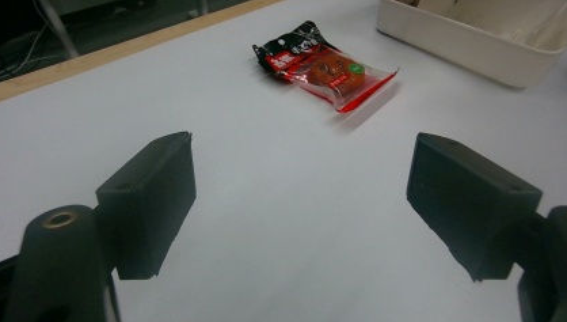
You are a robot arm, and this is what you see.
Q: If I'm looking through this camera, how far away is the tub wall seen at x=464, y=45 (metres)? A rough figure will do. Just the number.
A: 0.35
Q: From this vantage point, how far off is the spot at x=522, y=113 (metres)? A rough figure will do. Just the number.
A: 0.32
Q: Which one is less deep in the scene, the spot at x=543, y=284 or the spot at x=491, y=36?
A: spot at x=543, y=284
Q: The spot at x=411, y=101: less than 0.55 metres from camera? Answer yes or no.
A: yes
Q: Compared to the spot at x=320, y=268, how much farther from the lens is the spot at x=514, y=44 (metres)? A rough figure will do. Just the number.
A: 0.11
